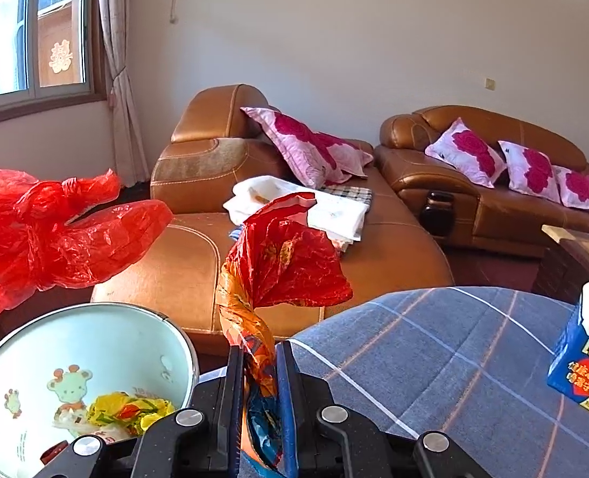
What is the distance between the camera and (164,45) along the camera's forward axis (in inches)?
84.76

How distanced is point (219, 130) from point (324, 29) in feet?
4.993

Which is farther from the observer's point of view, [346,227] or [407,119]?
[407,119]

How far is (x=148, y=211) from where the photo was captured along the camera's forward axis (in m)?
0.173

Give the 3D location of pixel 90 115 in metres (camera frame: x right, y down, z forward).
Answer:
(-1.351, -0.889, 1.851)

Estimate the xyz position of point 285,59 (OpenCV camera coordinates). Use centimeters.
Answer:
(-3.1, -133.8, 222.5)

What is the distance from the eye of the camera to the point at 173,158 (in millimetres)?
1134

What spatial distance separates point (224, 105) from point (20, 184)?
133.3 centimetres

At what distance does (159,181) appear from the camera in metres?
1.100

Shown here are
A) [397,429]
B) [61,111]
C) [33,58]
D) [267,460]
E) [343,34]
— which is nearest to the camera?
[267,460]

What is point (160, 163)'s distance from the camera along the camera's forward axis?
1.131m

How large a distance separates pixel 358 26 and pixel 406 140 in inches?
37.92

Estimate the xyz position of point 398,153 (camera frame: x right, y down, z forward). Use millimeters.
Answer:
(656, -539, 1967)

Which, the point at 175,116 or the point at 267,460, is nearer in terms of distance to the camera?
the point at 267,460

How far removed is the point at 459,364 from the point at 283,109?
2413 mm

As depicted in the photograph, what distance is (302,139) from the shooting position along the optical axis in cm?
137.9

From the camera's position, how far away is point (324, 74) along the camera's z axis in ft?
7.418

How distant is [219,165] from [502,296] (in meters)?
0.990

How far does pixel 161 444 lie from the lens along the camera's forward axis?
0.058 m

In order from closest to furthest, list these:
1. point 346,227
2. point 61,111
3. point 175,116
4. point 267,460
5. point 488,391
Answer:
point 267,460 → point 488,391 → point 346,227 → point 61,111 → point 175,116

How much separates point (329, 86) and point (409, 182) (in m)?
1.123

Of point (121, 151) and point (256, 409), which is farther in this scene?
point (121, 151)

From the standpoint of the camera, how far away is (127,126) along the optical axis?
2165mm
